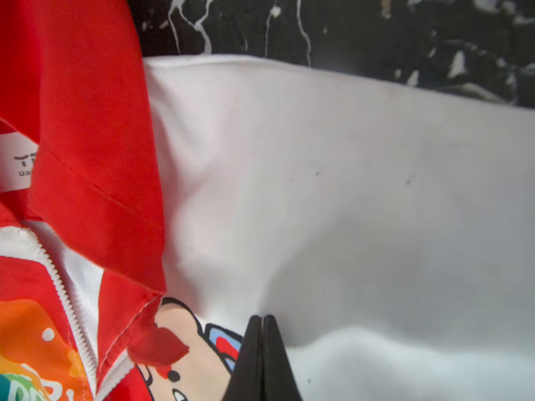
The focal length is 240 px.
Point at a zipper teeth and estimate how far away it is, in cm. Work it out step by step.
Location: (88, 362)
Edges: (37, 237), (95, 383)
Size in the image = √((95 − 37)² + (383 − 237)²) = 157 px
Actual size ≈ 8.9 cm
Depth = focal length × actual size / size in the image = 240 × 8.9 / 157 = 13.6 cm
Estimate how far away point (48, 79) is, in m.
0.092
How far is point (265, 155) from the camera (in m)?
0.095
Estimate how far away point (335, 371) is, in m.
0.094
